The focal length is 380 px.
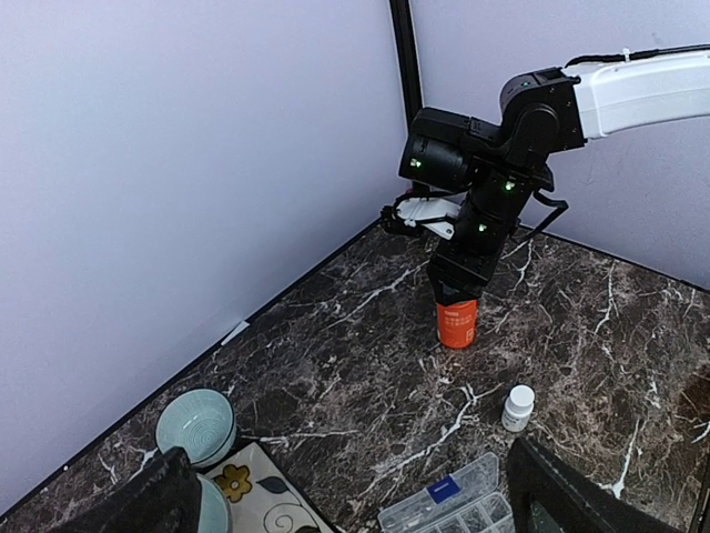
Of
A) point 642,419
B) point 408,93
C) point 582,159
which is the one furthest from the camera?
point 408,93

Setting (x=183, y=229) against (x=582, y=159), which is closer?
(x=183, y=229)

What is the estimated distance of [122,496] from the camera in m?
0.063

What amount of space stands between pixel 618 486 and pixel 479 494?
0.167 metres

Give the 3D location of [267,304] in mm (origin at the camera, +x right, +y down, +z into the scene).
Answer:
(-140, 65, 671)

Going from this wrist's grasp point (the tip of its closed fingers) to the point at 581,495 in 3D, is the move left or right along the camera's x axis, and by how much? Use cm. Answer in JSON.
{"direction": "right", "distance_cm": 4.7}

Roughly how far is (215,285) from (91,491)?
15.27 inches

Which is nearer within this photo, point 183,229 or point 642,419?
point 642,419

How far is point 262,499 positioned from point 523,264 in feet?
1.805

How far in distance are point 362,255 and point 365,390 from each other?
30.2 cm

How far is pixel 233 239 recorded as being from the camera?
1.964ft

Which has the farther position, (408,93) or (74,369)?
(408,93)

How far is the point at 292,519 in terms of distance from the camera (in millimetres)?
352

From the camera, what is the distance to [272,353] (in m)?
0.570

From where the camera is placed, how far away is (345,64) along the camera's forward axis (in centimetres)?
64.5

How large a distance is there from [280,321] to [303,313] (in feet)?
0.135

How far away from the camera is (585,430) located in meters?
0.370

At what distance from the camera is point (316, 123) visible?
2.115 feet

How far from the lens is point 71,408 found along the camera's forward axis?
45.0 cm

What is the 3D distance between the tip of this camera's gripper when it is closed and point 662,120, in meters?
0.339

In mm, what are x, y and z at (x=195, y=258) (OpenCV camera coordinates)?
(-232, -16, 558)

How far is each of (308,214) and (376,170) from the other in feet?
0.666

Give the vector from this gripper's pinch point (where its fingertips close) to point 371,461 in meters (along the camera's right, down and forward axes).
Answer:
(0.027, 0.172, 0.315)

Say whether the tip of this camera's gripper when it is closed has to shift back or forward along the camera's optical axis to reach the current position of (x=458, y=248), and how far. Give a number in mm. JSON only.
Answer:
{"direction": "forward", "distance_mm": 292}

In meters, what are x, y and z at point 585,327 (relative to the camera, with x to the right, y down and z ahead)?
(0.358, 0.088, 0.488)

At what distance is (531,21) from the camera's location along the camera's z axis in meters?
0.521

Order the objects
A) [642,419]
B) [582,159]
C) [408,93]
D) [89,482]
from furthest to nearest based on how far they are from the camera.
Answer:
[408,93], [582,159], [89,482], [642,419]
